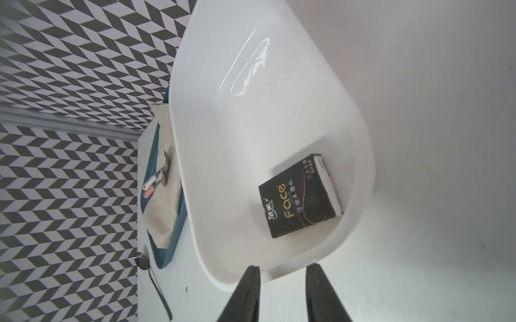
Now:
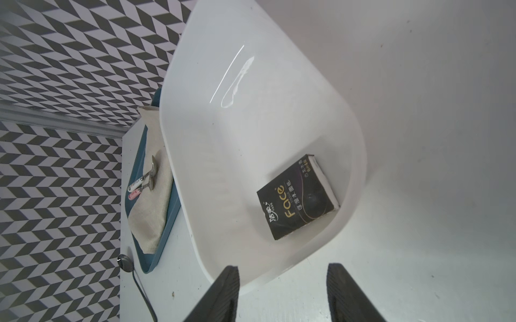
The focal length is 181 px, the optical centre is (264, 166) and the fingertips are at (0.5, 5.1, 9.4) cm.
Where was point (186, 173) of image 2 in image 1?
[192, 161]
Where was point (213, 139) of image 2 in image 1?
[222, 125]
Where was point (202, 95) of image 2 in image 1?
[212, 80]
